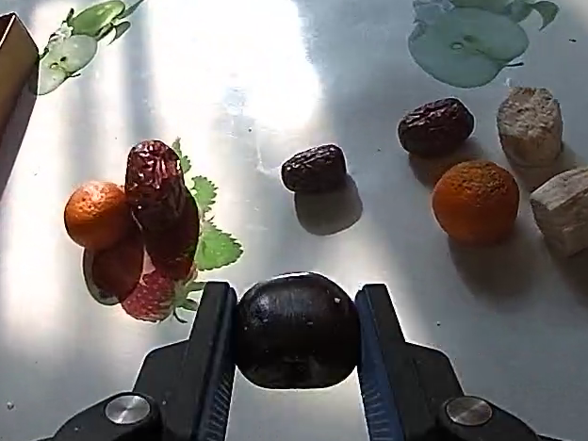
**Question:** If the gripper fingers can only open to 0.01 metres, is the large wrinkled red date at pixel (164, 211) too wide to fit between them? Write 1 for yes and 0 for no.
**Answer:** 1

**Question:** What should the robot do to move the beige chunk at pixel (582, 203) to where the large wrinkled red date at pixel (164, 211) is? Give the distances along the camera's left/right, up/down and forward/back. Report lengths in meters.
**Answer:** 0.156 metres to the left, 0.008 metres down, 0.065 metres forward.

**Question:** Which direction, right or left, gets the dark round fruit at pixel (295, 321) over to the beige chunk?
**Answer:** Right.

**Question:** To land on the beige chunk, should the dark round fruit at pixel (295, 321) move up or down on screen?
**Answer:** Up.

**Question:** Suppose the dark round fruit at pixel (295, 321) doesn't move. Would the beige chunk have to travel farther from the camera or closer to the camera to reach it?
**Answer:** Closer.

